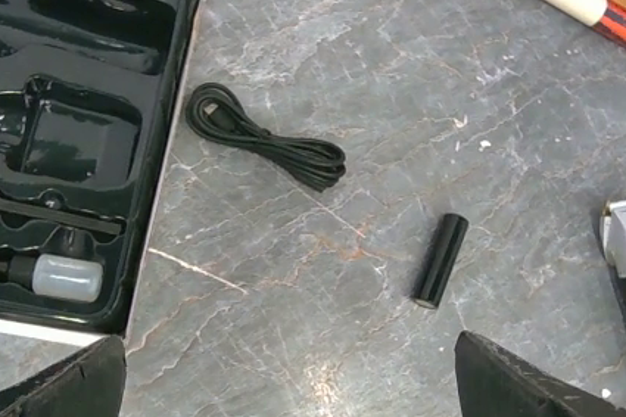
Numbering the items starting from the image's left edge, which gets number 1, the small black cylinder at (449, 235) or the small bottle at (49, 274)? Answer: The small bottle.
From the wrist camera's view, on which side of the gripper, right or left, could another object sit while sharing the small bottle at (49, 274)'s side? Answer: Left.
